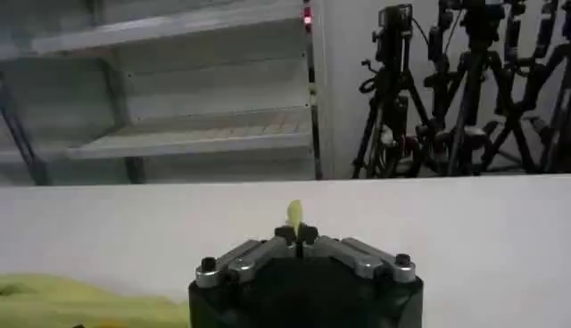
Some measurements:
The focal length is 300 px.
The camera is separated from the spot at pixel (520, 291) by 0.8 ft.
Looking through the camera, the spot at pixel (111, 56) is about 4.2 ft away.
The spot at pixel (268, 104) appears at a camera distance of 4.1 ft.
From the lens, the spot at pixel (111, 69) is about 4.2 ft away.
